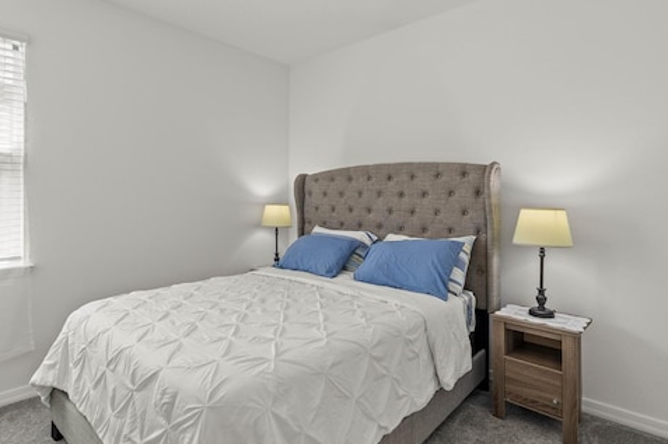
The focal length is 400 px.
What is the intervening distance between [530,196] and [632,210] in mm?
532

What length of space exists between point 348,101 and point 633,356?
2.75 metres

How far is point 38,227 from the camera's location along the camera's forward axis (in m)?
2.47

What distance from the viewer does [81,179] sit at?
2663mm

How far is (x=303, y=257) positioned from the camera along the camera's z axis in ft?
9.98

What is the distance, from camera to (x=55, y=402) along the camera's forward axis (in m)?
1.94

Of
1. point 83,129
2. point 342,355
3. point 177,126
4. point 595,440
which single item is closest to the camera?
point 342,355

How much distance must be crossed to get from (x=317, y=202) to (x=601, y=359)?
232cm

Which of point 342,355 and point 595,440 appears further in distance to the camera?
point 595,440

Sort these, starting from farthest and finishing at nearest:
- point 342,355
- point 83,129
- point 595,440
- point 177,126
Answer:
point 177,126
point 83,129
point 595,440
point 342,355

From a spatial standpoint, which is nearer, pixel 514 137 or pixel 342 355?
pixel 342 355

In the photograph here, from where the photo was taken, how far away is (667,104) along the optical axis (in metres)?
2.26

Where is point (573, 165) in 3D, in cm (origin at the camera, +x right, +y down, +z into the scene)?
(147, -35, 255)

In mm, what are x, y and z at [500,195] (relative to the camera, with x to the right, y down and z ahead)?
(1141, -191, 2821)

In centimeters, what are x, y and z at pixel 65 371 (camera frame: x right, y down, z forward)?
(-128, 71, 184)

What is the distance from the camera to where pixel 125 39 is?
9.31 feet

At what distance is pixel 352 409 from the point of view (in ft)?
4.97

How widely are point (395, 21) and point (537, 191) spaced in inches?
67.2

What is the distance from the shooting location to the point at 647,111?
2315 millimetres

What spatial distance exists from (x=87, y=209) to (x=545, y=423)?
10.5 feet

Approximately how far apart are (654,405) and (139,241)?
3.45m

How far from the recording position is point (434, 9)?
2979 mm
